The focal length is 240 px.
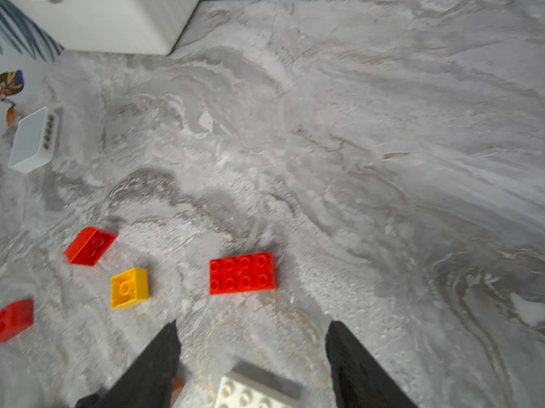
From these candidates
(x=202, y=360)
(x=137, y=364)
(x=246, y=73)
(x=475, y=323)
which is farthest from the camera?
(x=246, y=73)

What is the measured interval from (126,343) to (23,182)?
1.124ft

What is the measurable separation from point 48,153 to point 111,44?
0.209 metres

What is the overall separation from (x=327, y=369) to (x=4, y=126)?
0.752 m

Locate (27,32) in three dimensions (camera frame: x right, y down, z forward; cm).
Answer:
(-53.9, -35.3, 48.5)

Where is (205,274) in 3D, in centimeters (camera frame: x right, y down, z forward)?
(-7.2, 7.0, 25.3)

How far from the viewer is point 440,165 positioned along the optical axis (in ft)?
0.783

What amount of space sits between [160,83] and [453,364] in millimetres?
470

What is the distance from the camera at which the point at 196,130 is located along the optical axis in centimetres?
32.4

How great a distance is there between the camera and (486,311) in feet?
0.641

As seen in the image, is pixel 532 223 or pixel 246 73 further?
pixel 246 73

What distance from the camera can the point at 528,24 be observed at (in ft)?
0.878

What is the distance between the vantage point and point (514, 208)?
8.46 inches

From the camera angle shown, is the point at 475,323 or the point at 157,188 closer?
the point at 475,323

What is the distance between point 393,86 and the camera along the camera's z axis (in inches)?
10.96

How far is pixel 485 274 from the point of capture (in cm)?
20.4

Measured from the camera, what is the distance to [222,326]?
9.14 inches

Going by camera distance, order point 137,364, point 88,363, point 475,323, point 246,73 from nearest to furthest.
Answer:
1. point 137,364
2. point 475,323
3. point 88,363
4. point 246,73

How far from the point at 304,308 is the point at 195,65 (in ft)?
1.187

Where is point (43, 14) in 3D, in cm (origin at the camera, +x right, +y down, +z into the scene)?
(-39.9, -30.9, 38.6)

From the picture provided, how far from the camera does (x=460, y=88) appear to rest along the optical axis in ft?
0.854

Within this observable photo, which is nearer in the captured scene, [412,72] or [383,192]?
[383,192]

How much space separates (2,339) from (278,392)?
35.0 centimetres
